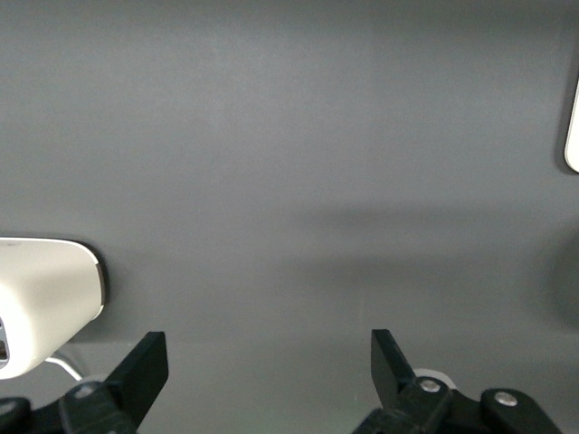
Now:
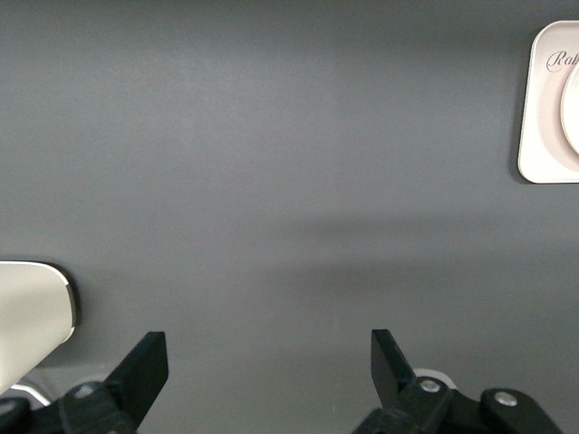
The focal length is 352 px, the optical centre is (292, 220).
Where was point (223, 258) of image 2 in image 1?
[250, 242]
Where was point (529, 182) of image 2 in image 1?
[575, 172]
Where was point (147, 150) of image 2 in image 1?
[177, 131]
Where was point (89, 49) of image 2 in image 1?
[120, 26]
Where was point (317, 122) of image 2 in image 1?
[350, 105]
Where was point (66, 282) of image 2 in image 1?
[96, 261]
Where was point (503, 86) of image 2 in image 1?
[554, 68]
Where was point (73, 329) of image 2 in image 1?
[102, 307]
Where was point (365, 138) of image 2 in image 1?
[401, 123]
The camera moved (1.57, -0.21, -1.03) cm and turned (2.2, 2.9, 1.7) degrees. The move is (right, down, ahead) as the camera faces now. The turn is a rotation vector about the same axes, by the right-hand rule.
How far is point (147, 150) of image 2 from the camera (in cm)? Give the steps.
In image 1: (177, 131)
Lens distortion: small
Without the rotation = (177, 131) rotated by (-2.2, -2.9, -1.7) degrees = (156, 148)
Disparity in x = 156 - 147 = 9 px, too small to triangulate
Depth: about 50.0 cm
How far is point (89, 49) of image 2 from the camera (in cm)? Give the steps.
In image 1: (120, 26)
Lens distortion: small
Without the rotation = (120, 26) rotated by (-2.2, -2.9, -1.7) degrees = (96, 44)
Disparity in x = 96 - 89 = 7 px, too small to triangulate
Depth: about 47.0 cm
